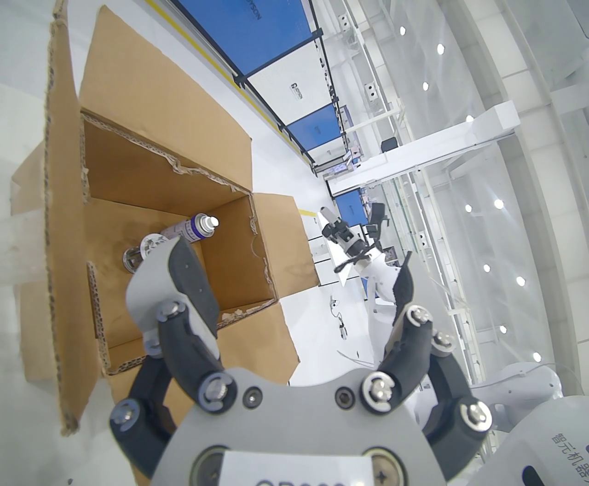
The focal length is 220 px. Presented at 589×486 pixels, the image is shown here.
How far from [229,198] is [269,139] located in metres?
3.08

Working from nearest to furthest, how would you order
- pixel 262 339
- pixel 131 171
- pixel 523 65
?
pixel 131 171, pixel 262 339, pixel 523 65

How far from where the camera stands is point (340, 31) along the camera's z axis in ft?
15.29

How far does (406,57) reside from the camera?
17.764ft

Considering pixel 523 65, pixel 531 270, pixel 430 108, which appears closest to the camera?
pixel 523 65

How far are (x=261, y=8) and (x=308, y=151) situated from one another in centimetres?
308.9

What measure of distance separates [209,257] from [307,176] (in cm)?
450.6

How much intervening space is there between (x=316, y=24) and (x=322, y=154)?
3.10 m

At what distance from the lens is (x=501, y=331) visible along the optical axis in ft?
19.41

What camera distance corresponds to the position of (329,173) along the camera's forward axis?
6123 millimetres

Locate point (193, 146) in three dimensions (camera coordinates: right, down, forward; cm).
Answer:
(-15.3, -13.9, 30.8)

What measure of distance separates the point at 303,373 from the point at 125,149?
8.198 feet

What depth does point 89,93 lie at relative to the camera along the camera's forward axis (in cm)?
18.6

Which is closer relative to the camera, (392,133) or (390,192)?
(392,133)

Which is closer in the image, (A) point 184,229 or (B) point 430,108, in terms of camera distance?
(A) point 184,229

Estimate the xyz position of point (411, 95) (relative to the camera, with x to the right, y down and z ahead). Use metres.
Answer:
(2.928, -3.897, 5.620)

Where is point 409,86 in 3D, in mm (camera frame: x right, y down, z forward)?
(2859, -4141, 5582)

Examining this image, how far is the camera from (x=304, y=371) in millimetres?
2279

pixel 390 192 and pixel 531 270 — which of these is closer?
pixel 531 270

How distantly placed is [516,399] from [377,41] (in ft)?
25.38

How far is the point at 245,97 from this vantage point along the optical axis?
8.910ft

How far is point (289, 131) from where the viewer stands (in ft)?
13.08

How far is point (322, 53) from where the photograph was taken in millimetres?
2519
